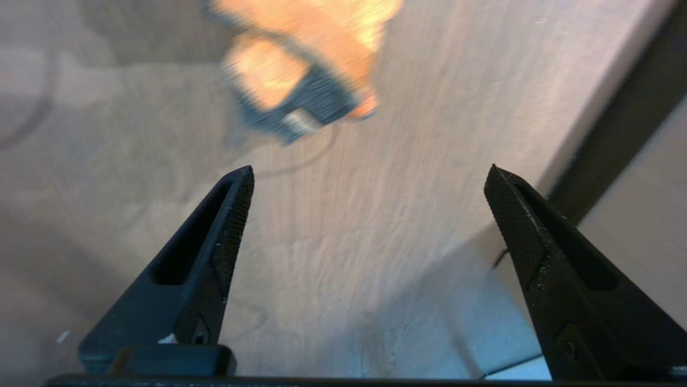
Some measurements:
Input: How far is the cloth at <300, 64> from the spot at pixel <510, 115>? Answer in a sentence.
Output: The 3D distance between the cloth at <300, 64> and the spot at pixel <510, 115> comes to 22.8 cm.
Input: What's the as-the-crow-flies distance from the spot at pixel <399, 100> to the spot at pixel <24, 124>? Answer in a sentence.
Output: The distance separating the spot at pixel <399, 100> and the spot at pixel <24, 124> is roughly 26.4 cm.
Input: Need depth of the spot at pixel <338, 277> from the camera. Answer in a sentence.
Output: The depth at the spot at pixel <338, 277> is 46.0 cm.
